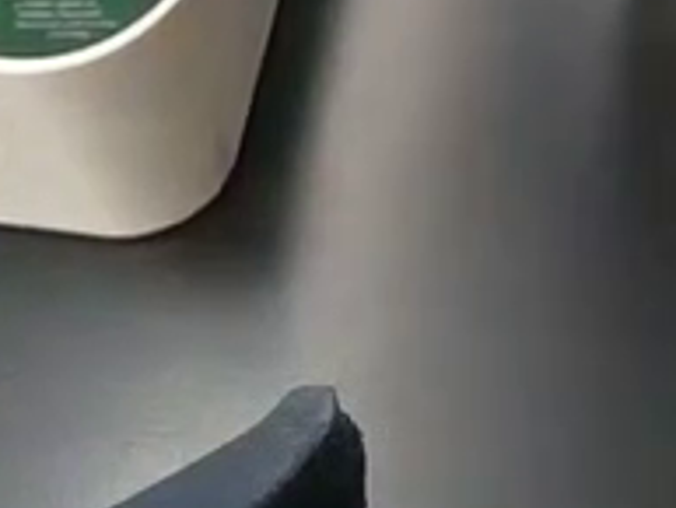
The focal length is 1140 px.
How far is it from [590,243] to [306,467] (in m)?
0.196

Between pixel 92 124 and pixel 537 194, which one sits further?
pixel 537 194

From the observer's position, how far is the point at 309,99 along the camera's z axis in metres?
0.297

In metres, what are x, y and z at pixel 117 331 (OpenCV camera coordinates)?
(-0.048, 0.017, 0.274)

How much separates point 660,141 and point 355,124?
0.256 ft

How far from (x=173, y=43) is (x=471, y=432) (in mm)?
105

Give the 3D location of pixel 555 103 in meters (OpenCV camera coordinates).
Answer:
(0.057, -0.039, 0.292)

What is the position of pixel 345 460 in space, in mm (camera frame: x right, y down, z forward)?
(1, 17, 98)

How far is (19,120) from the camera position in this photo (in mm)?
226

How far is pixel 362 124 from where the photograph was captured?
29.3cm

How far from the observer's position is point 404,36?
30.4 centimetres

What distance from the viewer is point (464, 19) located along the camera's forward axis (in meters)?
0.305

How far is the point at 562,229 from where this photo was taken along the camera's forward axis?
276mm

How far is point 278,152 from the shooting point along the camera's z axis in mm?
291

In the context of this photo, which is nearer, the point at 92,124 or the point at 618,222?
the point at 92,124

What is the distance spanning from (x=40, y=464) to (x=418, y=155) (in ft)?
0.363

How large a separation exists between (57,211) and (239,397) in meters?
0.057

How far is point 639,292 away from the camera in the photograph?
26.7 cm

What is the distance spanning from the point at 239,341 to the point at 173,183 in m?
0.039

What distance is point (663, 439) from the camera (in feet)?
0.823
